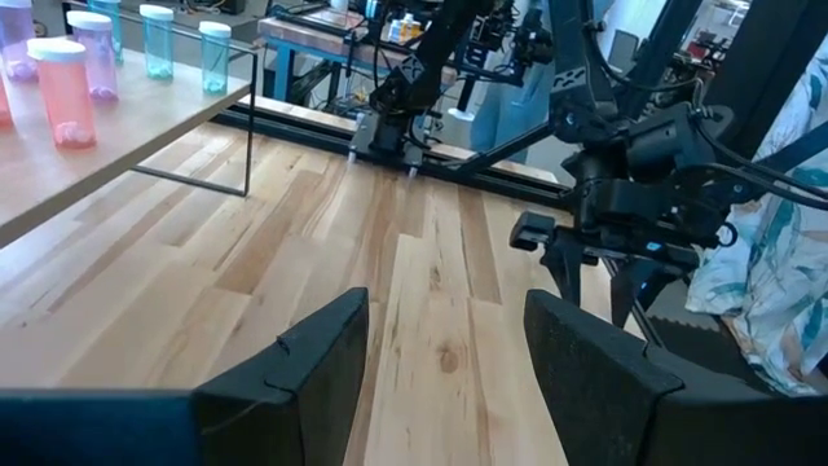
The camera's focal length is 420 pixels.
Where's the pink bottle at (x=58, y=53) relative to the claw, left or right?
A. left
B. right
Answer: A. left
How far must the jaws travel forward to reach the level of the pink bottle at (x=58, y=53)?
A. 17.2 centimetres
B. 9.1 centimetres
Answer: A. 17.2 centimetres
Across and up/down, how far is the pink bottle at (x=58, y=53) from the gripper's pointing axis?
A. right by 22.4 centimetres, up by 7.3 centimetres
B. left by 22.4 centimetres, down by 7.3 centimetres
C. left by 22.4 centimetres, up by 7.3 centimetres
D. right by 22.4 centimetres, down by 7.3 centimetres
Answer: C. left by 22.4 centimetres, up by 7.3 centimetres
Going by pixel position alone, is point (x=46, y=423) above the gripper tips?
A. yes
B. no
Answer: B. no
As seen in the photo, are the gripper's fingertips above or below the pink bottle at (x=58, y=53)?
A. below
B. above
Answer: A. below
